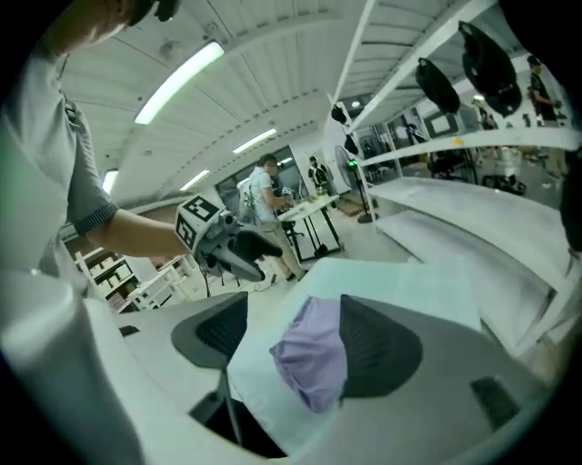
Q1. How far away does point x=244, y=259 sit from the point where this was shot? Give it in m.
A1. 0.22

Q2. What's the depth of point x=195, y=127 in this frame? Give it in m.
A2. 1.88

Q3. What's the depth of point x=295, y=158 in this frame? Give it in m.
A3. 4.36

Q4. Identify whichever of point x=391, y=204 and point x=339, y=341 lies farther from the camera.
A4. point x=391, y=204

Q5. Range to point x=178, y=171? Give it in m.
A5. 3.02

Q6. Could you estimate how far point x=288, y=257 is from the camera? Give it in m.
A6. 1.53

